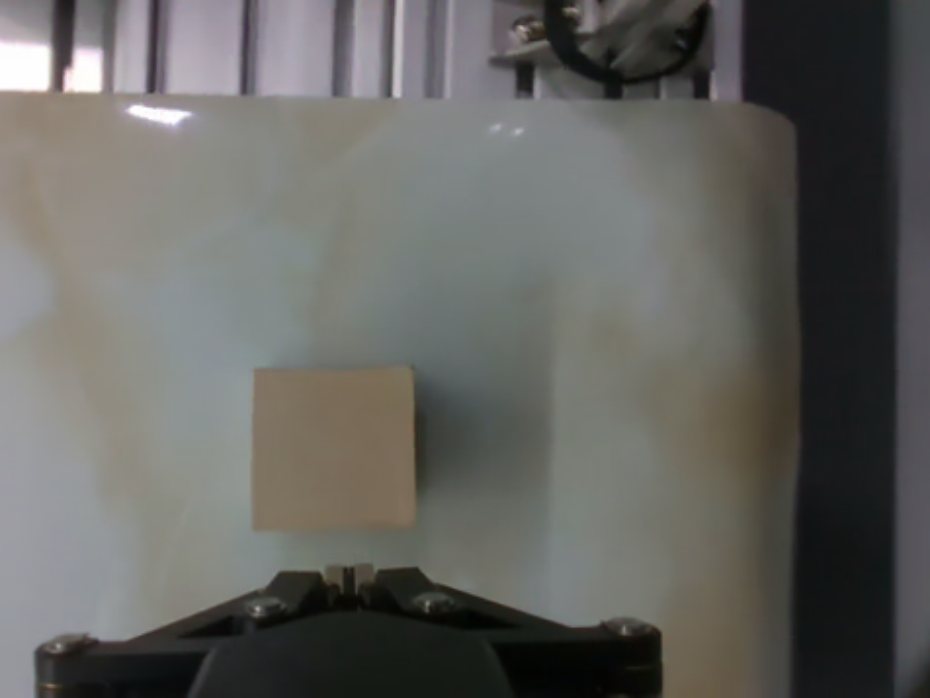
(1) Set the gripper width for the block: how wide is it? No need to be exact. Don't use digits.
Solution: Six centimetres.
